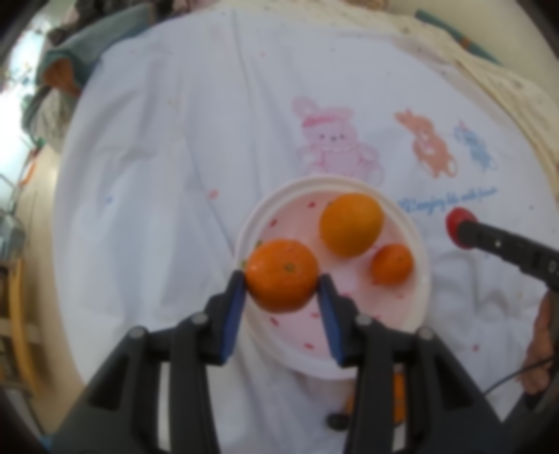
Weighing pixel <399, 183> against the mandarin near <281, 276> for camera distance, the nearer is the mandarin near <281, 276>.
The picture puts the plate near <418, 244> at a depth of 200mm.
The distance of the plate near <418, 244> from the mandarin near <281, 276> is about 178mm.
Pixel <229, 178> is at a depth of 223mm.
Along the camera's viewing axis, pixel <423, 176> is 247mm out.
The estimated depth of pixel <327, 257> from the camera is 209mm.
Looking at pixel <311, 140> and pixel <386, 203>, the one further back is pixel <311, 140>.
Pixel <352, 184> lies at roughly 222mm from the camera.
